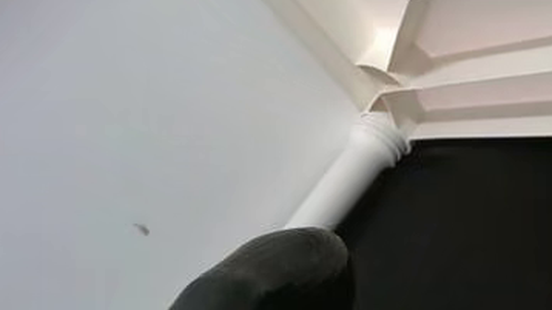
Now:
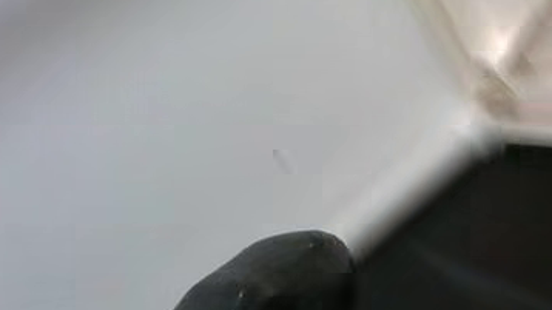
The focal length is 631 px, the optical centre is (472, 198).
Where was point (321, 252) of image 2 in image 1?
on the gripper
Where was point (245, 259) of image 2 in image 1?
on the gripper
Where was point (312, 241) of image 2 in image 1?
on the gripper
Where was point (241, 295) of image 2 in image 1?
on the gripper
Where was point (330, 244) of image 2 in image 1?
on the gripper
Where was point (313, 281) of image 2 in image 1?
on the gripper
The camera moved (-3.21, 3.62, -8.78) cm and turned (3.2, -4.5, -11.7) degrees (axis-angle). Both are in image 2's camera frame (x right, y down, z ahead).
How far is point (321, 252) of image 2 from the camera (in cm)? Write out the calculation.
Match in image 1: it moves with the camera, so can't triangulate
Depth ≈ 8.6 cm
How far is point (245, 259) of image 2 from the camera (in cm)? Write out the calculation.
Match in image 1: it moves with the camera, so can't triangulate
Depth ≈ 7.9 cm
